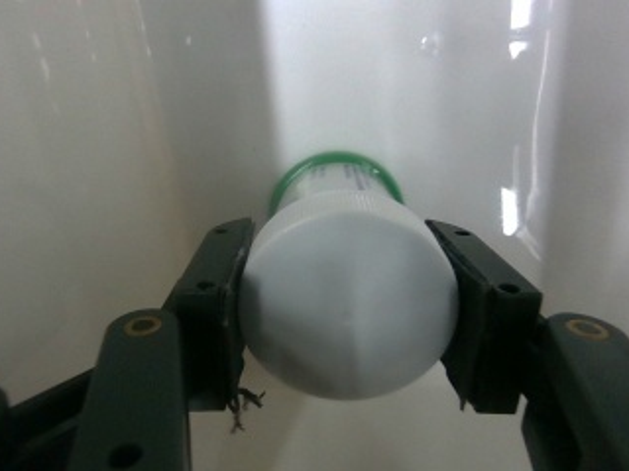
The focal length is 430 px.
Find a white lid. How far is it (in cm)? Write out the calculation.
Location: (348, 291)
Edges: (240, 294), (457, 294)
Size in pixels = 457 - 240 = 217 px
Actual size ≈ 4.1 cm
Distance from the camera = focal length * actual size / size in pixels = 430 * 4.1 / 217 = 8.1 cm
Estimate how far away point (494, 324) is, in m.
0.073
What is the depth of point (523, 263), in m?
0.135
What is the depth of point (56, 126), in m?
0.125
